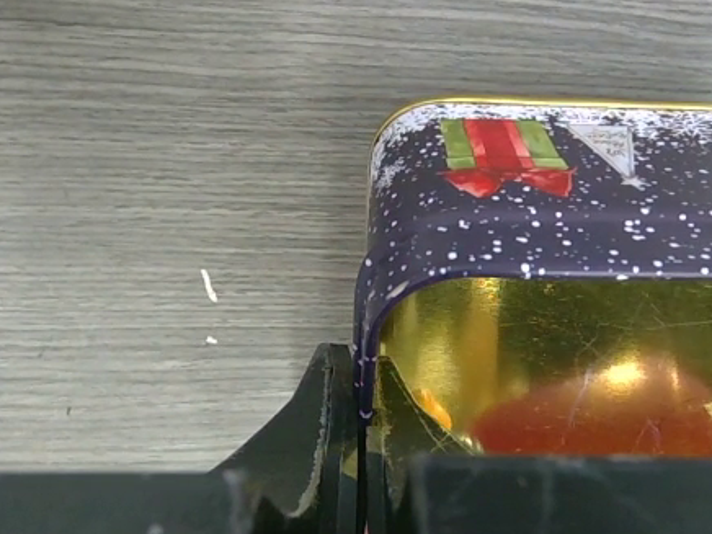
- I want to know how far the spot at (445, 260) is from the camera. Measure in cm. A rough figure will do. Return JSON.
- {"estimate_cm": 9}
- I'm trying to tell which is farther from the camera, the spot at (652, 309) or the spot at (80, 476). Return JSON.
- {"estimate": "spot at (652, 309)"}
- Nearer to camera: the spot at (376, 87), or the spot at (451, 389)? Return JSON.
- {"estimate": "spot at (451, 389)"}
